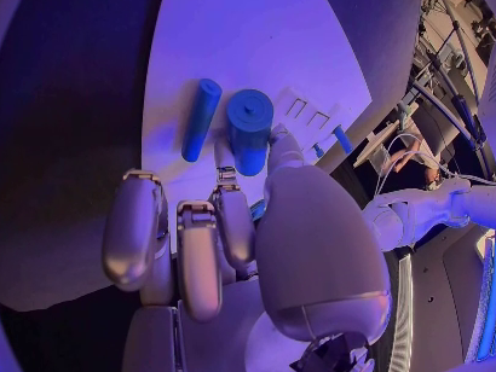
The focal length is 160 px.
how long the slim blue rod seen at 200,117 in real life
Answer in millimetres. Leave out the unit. 49
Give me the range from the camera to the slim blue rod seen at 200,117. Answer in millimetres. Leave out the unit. 92
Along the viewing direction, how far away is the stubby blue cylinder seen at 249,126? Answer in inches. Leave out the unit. 4.1
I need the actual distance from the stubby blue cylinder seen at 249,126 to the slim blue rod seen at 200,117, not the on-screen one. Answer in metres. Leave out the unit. 0.032
